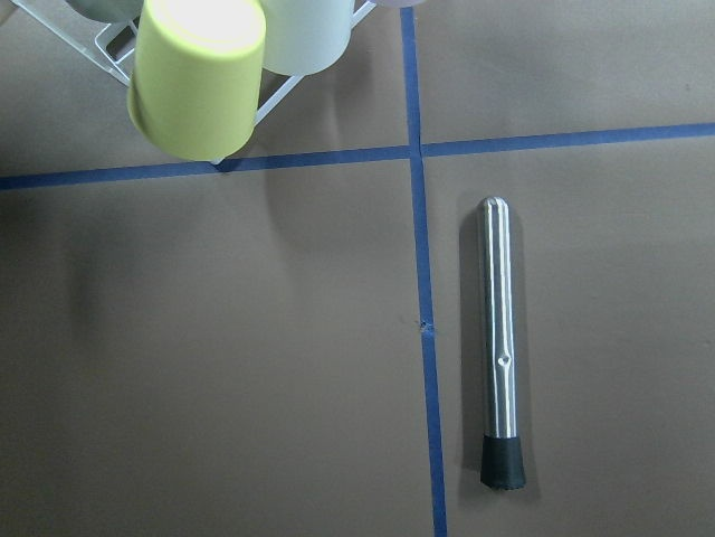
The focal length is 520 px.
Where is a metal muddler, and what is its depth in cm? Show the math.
Location: (503, 464)
Opposite edges: (502, 199), (502, 488)
Span in pixels = 488 − 199 = 289 px
Physical span ≈ 20.4 cm
Distance = focal length × physical span ÷ span in pixels = 520 × 20.4 ÷ 289 = 36.7 cm
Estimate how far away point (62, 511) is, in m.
0.401
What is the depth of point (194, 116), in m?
0.279
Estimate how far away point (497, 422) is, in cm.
37.0
